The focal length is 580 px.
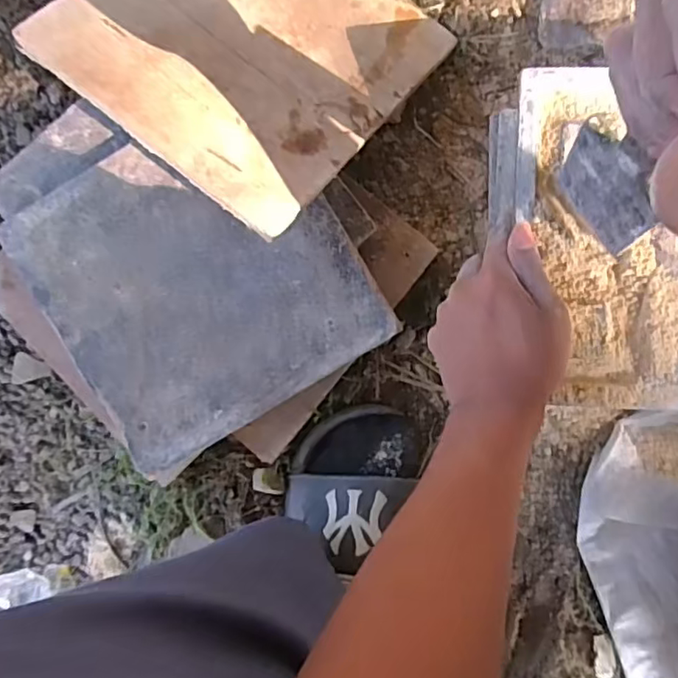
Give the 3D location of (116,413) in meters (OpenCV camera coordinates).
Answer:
(-0.183, 0.060, 0.508)

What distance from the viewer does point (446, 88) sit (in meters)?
0.509

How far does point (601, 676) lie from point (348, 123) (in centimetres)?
52.8

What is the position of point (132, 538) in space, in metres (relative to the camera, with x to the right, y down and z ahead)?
(-0.195, 0.189, 0.590)

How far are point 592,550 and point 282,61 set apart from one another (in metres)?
0.503

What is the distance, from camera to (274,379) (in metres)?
0.484

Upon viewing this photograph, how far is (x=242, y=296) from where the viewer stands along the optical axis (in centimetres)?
48.3

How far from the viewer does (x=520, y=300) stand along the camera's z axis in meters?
0.361

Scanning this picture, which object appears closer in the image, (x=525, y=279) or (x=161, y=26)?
(x=525, y=279)

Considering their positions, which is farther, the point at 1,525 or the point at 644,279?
the point at 1,525

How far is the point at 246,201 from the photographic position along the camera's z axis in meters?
0.426

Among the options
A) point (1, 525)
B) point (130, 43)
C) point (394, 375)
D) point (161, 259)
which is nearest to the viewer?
point (130, 43)

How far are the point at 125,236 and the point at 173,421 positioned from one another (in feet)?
0.515

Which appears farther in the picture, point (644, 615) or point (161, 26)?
point (644, 615)

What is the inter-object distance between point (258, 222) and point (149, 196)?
119 mm

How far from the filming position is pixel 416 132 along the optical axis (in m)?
0.516

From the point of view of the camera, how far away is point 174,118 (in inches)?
16.94

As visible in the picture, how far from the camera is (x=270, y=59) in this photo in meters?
0.455

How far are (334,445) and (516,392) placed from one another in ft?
0.748

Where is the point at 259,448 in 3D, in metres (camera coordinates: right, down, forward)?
(-0.070, 0.098, 0.545)

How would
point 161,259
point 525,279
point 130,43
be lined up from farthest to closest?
point 161,259
point 130,43
point 525,279

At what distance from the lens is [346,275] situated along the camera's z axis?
47.0 cm

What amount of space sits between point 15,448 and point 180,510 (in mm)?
178
